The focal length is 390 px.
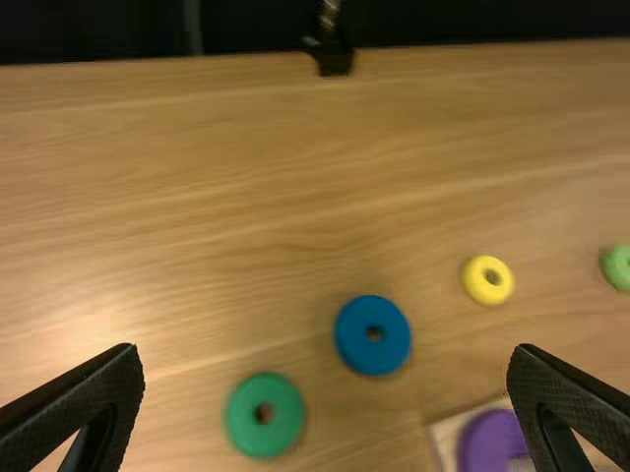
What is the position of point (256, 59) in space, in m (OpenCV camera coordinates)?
(-0.076, -0.215, 0.470)

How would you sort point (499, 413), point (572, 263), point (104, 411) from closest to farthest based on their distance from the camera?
1. point (104, 411)
2. point (499, 413)
3. point (572, 263)

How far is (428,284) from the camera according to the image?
0.369m

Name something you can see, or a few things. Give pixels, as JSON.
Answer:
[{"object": "dark green ring", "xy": [246, 425]}, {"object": "dark blue ring", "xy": [355, 337]}]

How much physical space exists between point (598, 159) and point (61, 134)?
2.091 ft

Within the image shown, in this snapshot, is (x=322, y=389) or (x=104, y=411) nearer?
(x=104, y=411)

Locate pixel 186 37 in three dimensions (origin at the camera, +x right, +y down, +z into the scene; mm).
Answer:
(-168, -251, 486)

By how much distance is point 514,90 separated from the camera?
1.778ft

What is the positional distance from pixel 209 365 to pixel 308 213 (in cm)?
16.5

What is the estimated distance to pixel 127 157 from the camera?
371mm

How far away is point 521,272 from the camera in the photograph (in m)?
0.396

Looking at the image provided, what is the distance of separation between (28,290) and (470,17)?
0.692 m

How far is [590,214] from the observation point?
0.456 metres

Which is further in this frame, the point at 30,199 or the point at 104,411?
the point at 30,199

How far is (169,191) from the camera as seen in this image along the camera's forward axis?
36.3 cm

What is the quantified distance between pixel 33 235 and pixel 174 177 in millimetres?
125

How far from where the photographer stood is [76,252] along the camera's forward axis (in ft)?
1.048

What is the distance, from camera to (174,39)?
1.589ft
